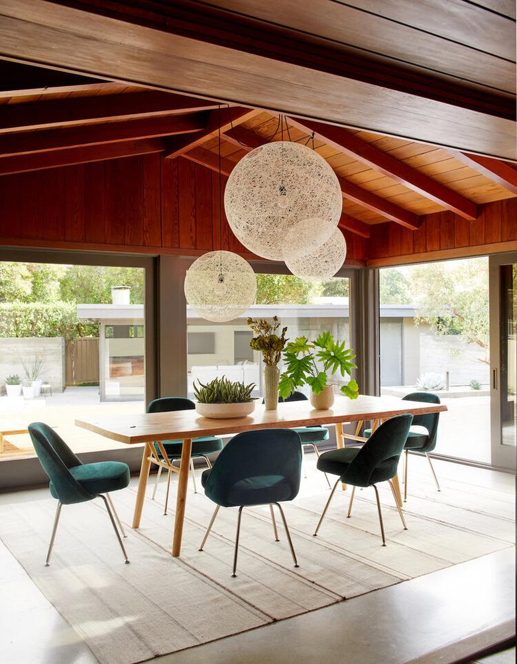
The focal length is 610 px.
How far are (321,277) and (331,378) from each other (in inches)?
94.6

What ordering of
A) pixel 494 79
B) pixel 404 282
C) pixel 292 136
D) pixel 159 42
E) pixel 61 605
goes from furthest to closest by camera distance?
pixel 404 282 → pixel 292 136 → pixel 61 605 → pixel 494 79 → pixel 159 42

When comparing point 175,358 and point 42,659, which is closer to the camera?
point 42,659

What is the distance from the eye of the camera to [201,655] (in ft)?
8.44

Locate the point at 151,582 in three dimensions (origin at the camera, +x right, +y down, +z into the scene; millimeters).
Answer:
(-583, 1362, 3334)

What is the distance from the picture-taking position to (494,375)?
19.4 ft

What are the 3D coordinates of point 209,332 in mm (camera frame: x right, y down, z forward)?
(-511, 10, 6340)

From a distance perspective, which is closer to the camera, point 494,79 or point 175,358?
point 494,79

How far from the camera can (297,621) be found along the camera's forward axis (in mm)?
2867

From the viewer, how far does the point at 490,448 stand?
5980 mm

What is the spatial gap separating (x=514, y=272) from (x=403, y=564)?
3.38 metres

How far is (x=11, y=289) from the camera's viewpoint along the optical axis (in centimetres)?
531

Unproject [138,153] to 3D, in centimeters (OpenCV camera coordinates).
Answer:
(-111, -165, 568)

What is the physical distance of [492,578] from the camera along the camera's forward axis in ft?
10.9

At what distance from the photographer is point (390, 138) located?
5117 mm

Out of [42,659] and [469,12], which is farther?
[42,659]

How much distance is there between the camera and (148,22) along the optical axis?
1520 mm

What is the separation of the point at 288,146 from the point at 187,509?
9.06 ft

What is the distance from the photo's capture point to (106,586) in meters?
3.27

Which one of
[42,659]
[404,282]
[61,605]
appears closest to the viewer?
[42,659]

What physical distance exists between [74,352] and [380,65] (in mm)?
4407

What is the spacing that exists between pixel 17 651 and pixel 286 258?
2646 millimetres

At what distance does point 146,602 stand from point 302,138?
419 cm
